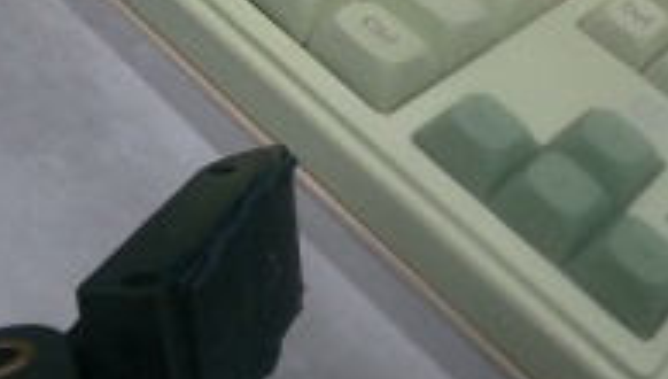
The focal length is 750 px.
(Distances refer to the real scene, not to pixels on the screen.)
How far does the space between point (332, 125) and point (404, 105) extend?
0.051ft

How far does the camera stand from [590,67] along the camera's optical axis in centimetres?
16.1

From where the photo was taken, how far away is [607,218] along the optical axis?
134 millimetres

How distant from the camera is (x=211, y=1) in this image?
6.33 inches

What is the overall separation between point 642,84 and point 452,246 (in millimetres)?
64

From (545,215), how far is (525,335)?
0.022 meters

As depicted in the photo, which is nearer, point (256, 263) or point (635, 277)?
point (256, 263)

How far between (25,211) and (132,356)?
0.086 m

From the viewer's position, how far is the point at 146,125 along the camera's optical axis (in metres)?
0.165

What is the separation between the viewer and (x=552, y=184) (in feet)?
0.433

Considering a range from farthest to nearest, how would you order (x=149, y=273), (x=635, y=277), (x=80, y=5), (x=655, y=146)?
(x=80, y=5) > (x=655, y=146) > (x=635, y=277) > (x=149, y=273)

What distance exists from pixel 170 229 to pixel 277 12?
88 millimetres

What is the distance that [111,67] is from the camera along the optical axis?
17.3 centimetres

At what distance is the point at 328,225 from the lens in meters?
0.156

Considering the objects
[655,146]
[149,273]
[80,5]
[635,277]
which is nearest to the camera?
[149,273]

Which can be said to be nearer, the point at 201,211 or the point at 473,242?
the point at 201,211

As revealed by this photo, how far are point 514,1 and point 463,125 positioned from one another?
0.042 metres

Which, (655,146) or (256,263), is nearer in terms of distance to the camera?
(256,263)

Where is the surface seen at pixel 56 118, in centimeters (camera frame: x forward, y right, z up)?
(16.3, -5.4, 1.4)

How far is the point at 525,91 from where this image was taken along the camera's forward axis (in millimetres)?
155

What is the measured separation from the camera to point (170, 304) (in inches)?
2.77

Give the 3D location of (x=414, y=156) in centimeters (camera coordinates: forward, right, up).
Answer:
(14.2, 1.6, 0.6)

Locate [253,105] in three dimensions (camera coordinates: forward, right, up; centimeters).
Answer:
(15.8, -1.6, 1.7)
